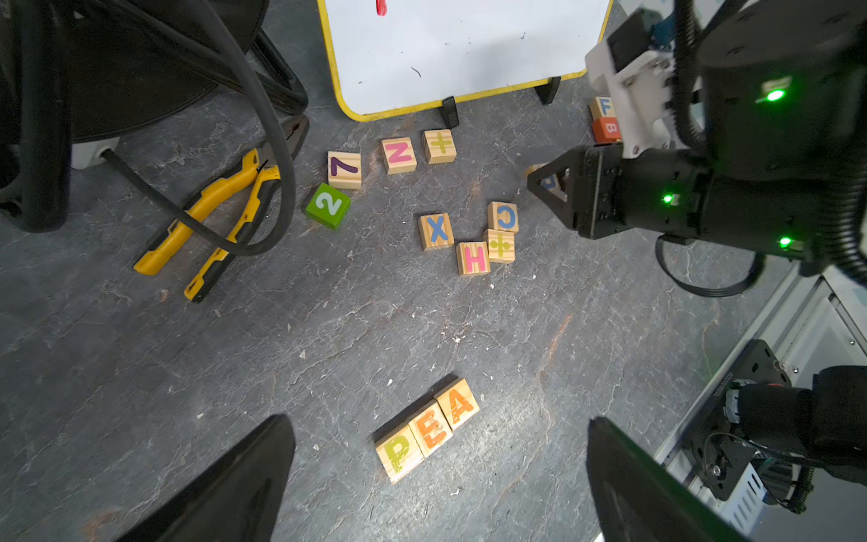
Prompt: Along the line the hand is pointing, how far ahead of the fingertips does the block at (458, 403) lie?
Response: approx. 120 millimetres

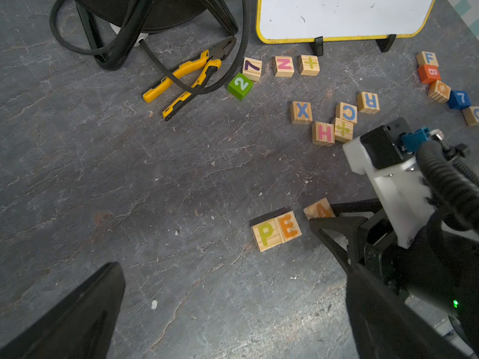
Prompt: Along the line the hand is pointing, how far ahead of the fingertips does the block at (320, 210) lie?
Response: approx. 182 millimetres

